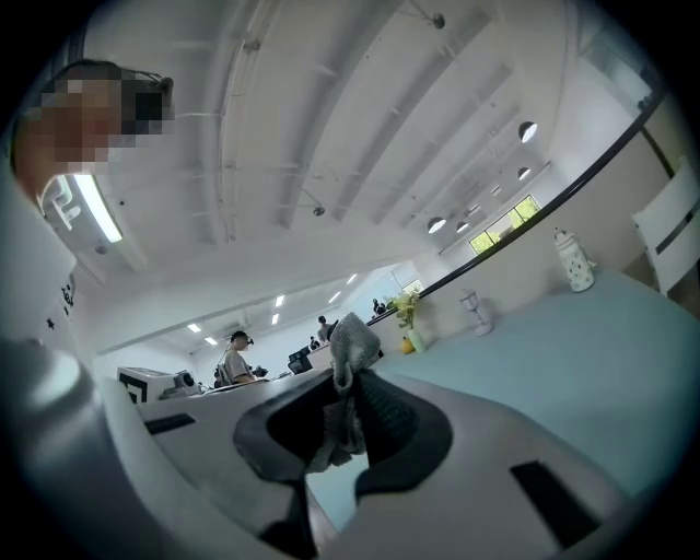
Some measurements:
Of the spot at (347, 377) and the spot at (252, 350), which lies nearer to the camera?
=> spot at (347, 377)
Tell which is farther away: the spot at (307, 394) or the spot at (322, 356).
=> spot at (322, 356)
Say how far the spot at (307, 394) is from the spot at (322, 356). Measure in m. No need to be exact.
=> 2.2
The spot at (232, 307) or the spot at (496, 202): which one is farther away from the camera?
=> spot at (496, 202)
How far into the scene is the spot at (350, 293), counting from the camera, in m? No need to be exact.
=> 5.8
